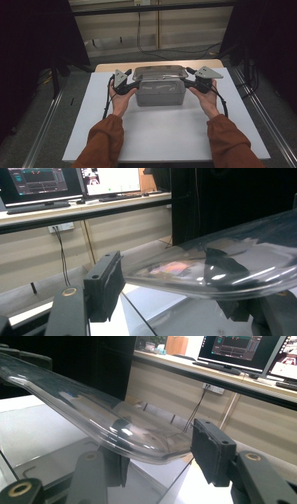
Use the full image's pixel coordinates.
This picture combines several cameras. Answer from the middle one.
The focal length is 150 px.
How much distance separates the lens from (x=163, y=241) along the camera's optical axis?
2.145 metres

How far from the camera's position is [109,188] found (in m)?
1.567

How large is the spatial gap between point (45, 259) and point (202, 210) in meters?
1.341

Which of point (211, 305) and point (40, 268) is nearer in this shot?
point (211, 305)

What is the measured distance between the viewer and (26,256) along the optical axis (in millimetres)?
1088

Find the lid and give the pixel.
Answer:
(224, 269)

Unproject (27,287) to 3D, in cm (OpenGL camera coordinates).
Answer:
(-121.3, -35.2, -151.0)

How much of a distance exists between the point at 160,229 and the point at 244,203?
33.62 inches

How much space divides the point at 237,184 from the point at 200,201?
0.937ft

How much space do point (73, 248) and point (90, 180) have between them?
694 mm

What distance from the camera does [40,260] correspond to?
3.739ft

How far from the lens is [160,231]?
1747 millimetres

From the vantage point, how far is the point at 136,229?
5.165ft

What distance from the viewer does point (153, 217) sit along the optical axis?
1.631m

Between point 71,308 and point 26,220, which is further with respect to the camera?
point 26,220

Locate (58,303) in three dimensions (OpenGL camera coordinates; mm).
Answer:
(-37, -21, -62)

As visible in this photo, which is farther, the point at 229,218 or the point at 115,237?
the point at 115,237

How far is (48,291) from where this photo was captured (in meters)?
1.448
